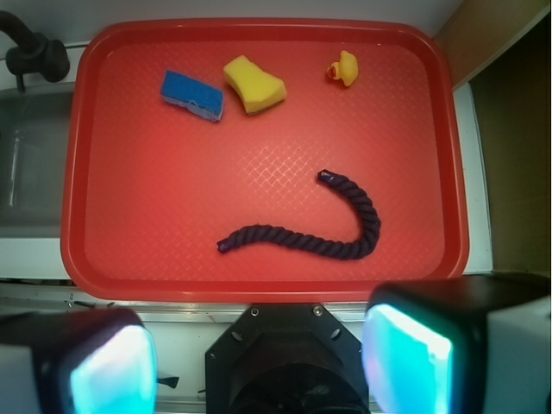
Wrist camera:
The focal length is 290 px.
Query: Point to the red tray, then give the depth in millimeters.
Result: (95, 216), 288 mm
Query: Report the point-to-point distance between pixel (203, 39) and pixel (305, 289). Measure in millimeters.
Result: Around 289 mm.
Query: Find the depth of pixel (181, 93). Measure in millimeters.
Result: Around 281 mm.
